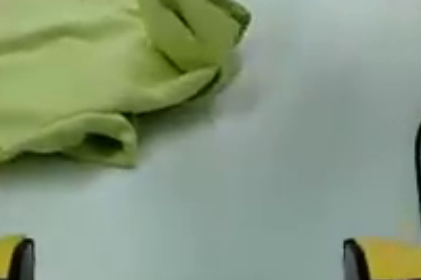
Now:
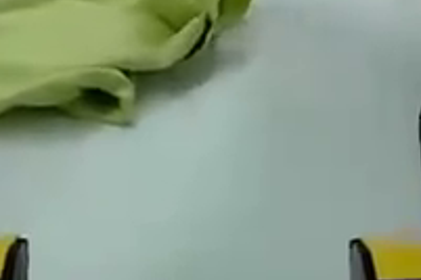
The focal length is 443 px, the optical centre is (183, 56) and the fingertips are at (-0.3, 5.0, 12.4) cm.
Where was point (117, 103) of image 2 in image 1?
[120, 146]
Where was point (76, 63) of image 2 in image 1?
[79, 108]
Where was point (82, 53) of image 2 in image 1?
[84, 97]
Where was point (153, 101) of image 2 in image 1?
[156, 142]
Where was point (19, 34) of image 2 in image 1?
[21, 77]
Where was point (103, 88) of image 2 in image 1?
[106, 133]
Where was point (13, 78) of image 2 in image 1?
[18, 124]
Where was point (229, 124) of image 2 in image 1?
[230, 161]
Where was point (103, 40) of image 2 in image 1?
[104, 83]
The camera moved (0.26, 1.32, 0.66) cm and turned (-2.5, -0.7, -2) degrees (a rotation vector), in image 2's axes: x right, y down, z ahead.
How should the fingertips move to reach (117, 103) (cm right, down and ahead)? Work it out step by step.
Same point in image 1: (120, 146)
Lens distortion: small
With the camera's turn undone = (120, 146) rotated by (2.5, 0.7, 2) degrees = (123, 124)
Disparity in y = 124 - 103 = 21 px
Pixels from centre = 124 - 56 = 68 px
Depth = (focal length × move down - pixels from centre × move ahead) / disparity = (443 × 1.32 - 68 × 0.66) / 21 = (584.76 - 44.88) / 21 = 539.88 / 21 = 25.7 cm
Right of the camera = (x - centre x) × depth / focal length = (117 - 183) × 25.7 / 443 = -3.8 cm
Down from the camera = (y - centre y) × depth / focal length = (103 - 56) × 25.7 / 443 = 2.7 cm
From the fingertips = (right, down, depth) - fingertips = (-3.8, 2.7, 25.7) - (-0.3, 5.0, 12.4) = (-3.5, -2.3, 13.3) cm
Would the fingertips close on that exact spot? no
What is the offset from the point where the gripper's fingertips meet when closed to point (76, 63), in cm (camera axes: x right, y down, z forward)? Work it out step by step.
Same point in image 1: (79, 108)
Lens distortion: small
With the camera's turn undone = (79, 108) rotated by (2.5, 0.7, 2) degrees = (84, 85)
Disparity in y = 85 - 63 = 22 px
Pixels from centre = 85 - 56 = 29 px
Depth = (focal length × move down - pixels from centre × move ahead) / disparity = (443 × 1.32 - 29 × 0.66) / 22 = (584.76 - 19.14) / 22 = 565.62 / 22 = 25.7 cm
Right of the camera ≈ -6.4 cm
Down from the camera ≈ 0.4 cm
From the fingertips = (right, down, depth) - fingertips = (-6.4, 0.4, 25.7) - (-0.3, 5.0, 12.4) = (-6.1, -4.6, 13.3) cm
Would the fingertips close on that exact spot? no
